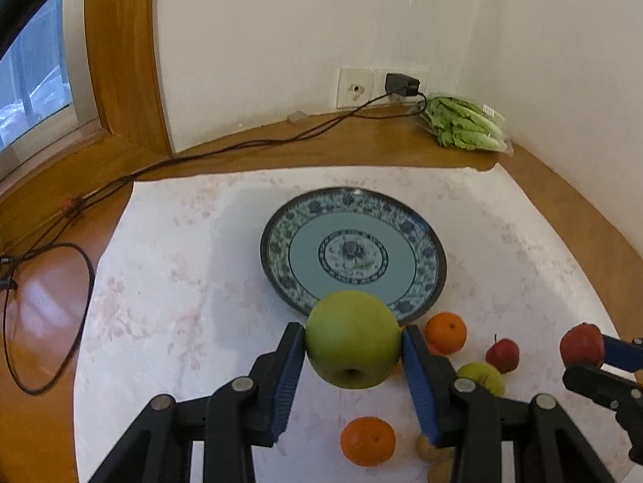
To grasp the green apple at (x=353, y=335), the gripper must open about 1.5 inches.
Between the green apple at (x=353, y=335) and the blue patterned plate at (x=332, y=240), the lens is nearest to the green apple.
